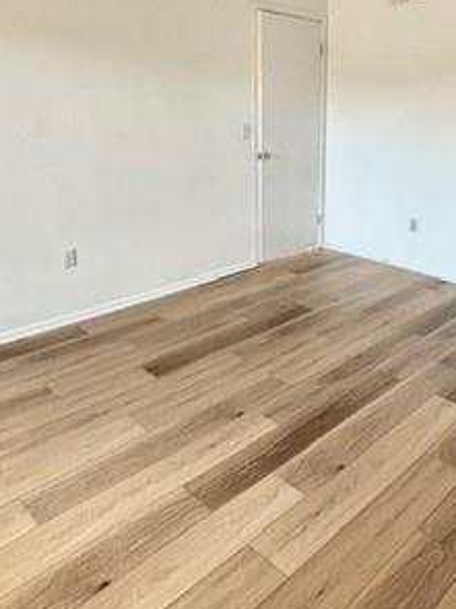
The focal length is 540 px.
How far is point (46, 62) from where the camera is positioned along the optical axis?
9.63 ft

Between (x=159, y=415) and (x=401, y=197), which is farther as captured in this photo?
(x=401, y=197)

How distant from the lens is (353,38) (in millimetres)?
4074

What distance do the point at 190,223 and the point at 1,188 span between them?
1.33 meters

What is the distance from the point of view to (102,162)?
3.34 meters

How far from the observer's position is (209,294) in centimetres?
394

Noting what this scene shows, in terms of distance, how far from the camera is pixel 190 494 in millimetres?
2106

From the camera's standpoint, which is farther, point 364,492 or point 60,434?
point 60,434

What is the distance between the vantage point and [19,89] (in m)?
2.90

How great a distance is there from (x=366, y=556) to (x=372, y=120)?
3.37m

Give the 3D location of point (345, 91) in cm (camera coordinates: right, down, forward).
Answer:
(102, -185, 429)

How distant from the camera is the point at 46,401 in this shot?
8.98 feet

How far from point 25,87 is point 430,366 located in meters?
2.65

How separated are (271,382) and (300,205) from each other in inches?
90.5

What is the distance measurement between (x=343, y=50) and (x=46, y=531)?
3923mm

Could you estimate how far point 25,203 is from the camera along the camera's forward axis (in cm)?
313

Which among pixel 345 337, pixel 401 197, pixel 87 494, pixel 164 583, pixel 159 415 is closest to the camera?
pixel 164 583

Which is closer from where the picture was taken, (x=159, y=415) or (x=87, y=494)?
(x=87, y=494)

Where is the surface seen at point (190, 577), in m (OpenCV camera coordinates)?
(-0.09, 0.76, 1.80)

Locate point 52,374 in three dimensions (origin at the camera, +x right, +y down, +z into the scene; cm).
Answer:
(-86, 30, 296)

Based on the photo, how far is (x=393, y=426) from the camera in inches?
93.9

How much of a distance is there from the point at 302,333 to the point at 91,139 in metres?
1.73

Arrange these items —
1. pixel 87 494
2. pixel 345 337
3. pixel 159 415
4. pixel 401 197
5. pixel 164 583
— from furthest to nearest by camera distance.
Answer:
1. pixel 401 197
2. pixel 345 337
3. pixel 159 415
4. pixel 87 494
5. pixel 164 583
